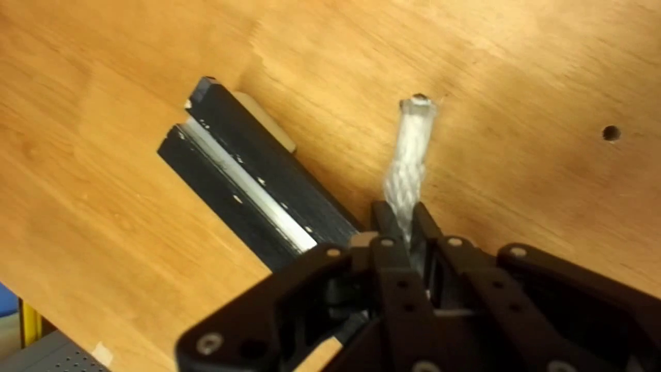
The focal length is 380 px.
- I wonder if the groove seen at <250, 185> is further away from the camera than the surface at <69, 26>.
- No.
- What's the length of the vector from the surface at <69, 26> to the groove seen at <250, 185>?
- Around 24.5 centimeters.
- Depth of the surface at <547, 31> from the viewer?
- Around 23.1 centimeters.
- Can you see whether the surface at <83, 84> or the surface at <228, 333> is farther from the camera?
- The surface at <83, 84>.
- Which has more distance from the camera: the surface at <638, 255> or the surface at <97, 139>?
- The surface at <97, 139>.
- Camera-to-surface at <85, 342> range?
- Around 43.3 centimeters.
